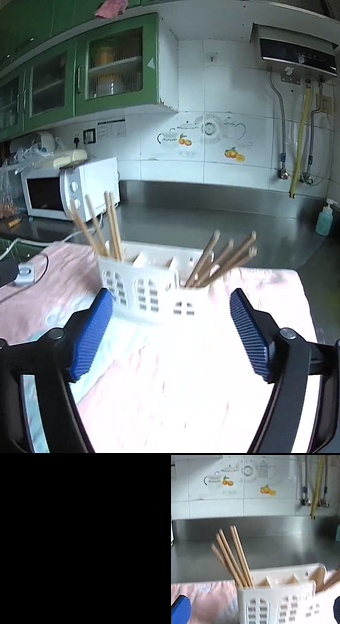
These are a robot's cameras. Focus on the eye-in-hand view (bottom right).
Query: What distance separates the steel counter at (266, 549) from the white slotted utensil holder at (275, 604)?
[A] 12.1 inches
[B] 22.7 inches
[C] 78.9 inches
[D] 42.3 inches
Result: B
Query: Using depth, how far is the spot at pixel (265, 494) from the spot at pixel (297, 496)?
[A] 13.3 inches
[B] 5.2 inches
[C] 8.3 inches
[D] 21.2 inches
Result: C
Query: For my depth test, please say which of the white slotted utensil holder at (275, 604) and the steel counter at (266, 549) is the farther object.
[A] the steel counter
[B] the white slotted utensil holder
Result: A
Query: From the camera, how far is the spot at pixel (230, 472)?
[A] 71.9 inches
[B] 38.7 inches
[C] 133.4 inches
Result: B
